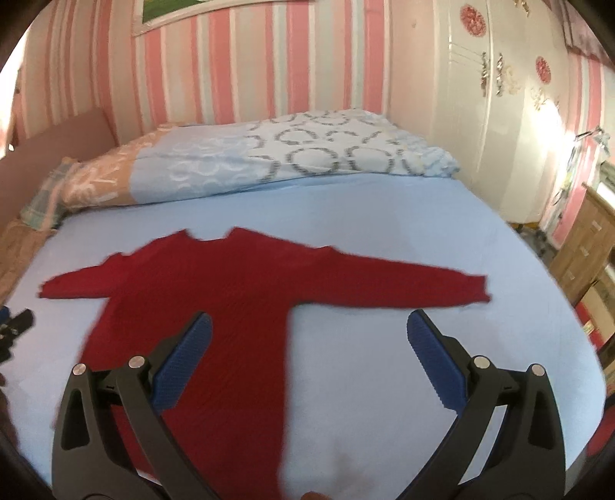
- farthest of the spot at pixel column 440, row 310 and the spot at pixel column 348, row 430: The spot at pixel column 440, row 310.
- depth to the spot at pixel column 169, row 91: 1230 millimeters.
- measured depth of the spot at pixel column 414, row 191: 720 millimeters.
